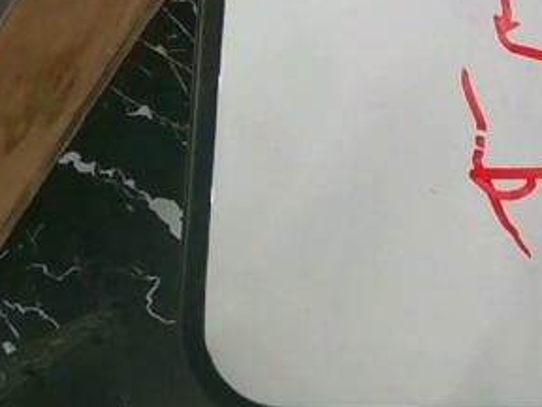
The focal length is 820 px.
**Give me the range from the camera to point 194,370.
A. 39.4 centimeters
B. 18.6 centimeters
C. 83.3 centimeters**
B. 18.6 centimeters

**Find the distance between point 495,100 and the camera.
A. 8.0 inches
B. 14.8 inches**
A. 8.0 inches

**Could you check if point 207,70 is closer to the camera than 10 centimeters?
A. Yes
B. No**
B. No

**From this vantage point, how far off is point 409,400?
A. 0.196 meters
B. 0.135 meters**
A. 0.196 meters

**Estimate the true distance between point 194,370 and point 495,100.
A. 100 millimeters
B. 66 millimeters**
A. 100 millimeters

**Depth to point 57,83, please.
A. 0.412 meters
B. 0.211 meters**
A. 0.412 meters

